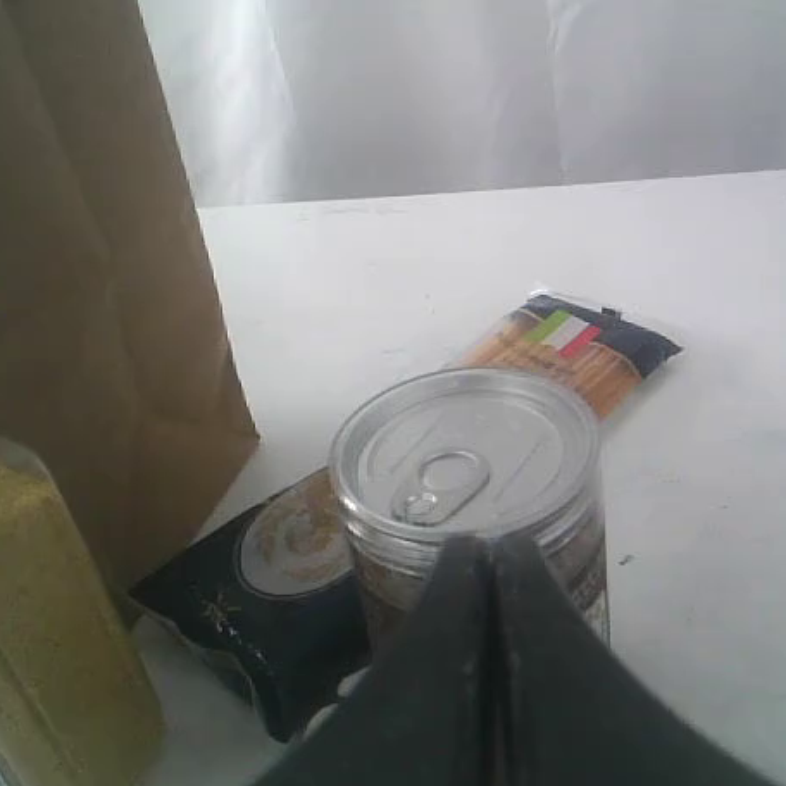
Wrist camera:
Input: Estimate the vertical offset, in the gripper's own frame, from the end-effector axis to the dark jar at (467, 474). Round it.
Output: down: 3 centimetres
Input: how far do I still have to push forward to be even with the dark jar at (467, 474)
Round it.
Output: 11 centimetres
